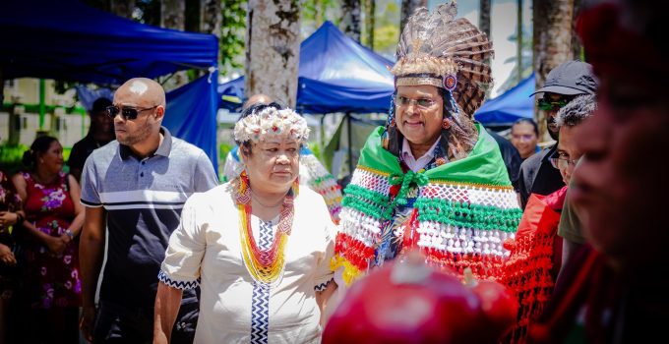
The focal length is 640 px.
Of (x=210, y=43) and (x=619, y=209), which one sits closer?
(x=619, y=209)

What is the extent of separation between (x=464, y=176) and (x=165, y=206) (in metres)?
1.79

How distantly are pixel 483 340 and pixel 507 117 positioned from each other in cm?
1134

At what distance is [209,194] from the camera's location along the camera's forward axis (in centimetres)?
320

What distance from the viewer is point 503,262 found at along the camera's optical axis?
9.25 feet

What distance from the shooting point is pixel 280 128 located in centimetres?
317

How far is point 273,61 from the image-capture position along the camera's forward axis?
5.56 m

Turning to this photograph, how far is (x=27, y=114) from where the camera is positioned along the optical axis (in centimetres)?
2680

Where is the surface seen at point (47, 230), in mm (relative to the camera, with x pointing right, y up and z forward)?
(-2455, -501, 5449)

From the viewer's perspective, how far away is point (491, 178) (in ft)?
9.58

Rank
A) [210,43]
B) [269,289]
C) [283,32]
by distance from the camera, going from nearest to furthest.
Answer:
[269,289]
[283,32]
[210,43]

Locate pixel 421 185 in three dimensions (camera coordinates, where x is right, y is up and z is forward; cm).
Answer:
(41, -6, 299)

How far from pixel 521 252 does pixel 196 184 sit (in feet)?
6.51

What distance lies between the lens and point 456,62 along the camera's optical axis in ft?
10.3

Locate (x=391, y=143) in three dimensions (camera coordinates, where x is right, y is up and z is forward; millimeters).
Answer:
(288, 143, 3244)

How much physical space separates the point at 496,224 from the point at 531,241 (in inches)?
6.6

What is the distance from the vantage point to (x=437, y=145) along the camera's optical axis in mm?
3135

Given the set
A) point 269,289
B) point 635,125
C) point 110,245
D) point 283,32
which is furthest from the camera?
point 283,32

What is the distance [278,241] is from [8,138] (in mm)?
24589

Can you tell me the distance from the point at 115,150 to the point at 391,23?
133 feet

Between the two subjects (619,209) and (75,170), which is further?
(75,170)

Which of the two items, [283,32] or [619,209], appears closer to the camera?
[619,209]

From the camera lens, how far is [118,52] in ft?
22.1
